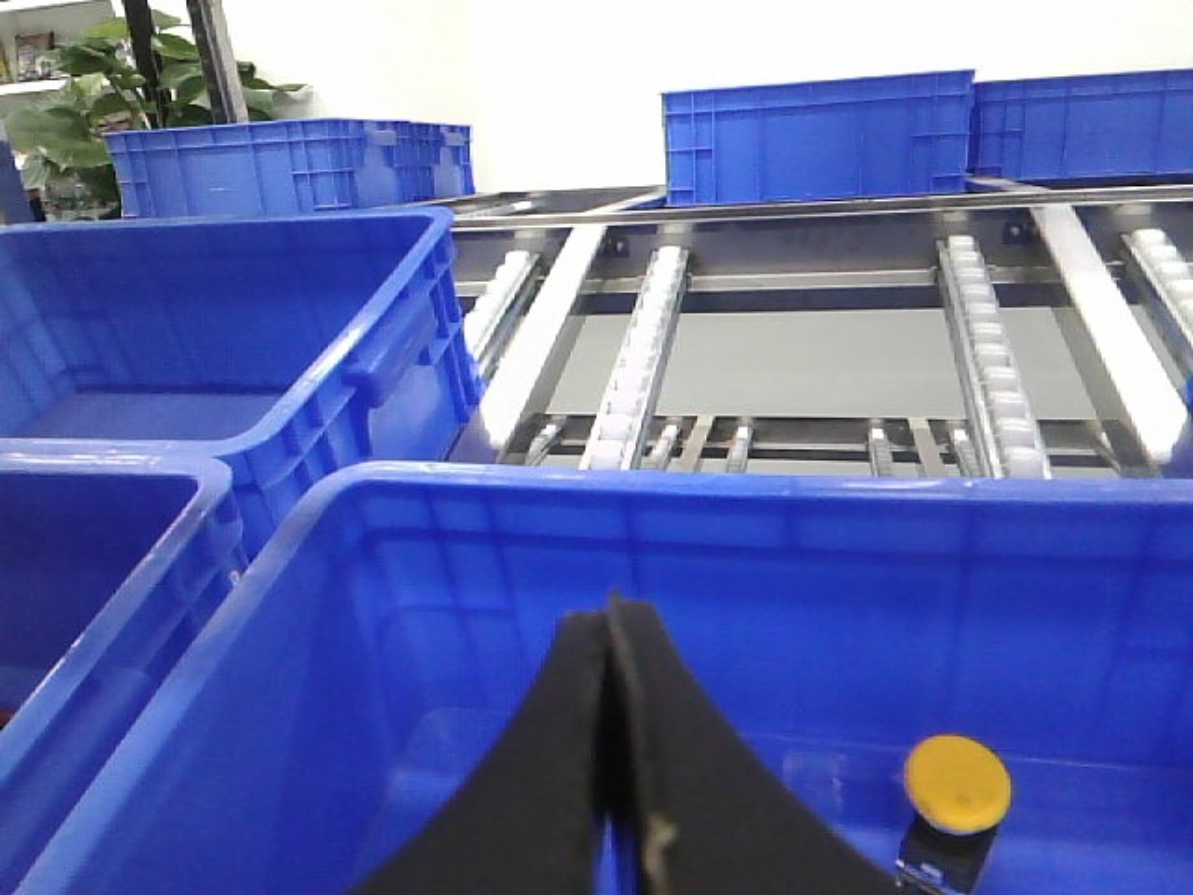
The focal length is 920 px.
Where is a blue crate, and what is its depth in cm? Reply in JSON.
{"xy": [263, 168], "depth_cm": 153.5}
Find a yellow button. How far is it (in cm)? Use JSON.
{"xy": [959, 784], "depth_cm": 35.4}
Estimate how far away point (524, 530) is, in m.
0.421
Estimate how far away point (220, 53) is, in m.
2.002
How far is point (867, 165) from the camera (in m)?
1.353
